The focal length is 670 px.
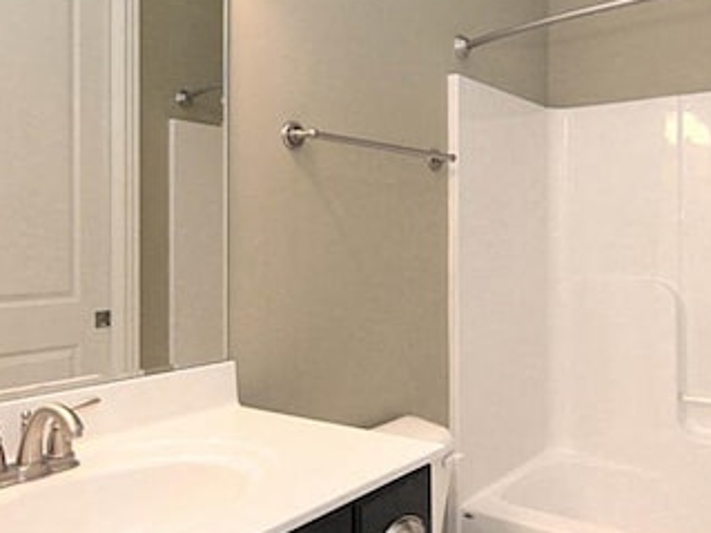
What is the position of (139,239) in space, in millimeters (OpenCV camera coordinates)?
(-398, -48, 1294)

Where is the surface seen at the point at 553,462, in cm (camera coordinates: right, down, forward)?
(74, 73, 239)

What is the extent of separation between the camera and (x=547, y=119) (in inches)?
101

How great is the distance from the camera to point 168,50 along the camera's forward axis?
4.35ft

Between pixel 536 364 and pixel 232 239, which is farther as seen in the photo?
pixel 536 364

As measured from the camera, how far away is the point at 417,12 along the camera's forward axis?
1.89 metres

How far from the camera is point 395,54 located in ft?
5.96

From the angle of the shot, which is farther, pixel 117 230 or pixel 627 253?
pixel 627 253

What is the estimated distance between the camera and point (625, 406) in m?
2.37

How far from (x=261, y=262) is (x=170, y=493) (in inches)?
21.4

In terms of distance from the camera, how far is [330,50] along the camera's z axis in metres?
1.62

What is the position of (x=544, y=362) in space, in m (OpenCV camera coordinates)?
(0.74, 0.37, 2.49)

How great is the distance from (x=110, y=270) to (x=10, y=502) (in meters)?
0.45

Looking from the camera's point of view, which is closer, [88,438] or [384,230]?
[88,438]

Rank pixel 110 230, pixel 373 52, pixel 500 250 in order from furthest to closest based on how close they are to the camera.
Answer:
1. pixel 500 250
2. pixel 373 52
3. pixel 110 230

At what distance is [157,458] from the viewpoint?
43.0 inches

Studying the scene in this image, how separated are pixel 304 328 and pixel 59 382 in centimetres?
55

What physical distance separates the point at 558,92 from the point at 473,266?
937 mm

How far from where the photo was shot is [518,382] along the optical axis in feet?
7.62

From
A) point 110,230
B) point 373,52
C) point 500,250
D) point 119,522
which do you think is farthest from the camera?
point 500,250

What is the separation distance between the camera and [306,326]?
1564mm

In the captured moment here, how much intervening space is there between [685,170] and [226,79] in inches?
65.9

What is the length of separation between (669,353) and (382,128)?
135cm
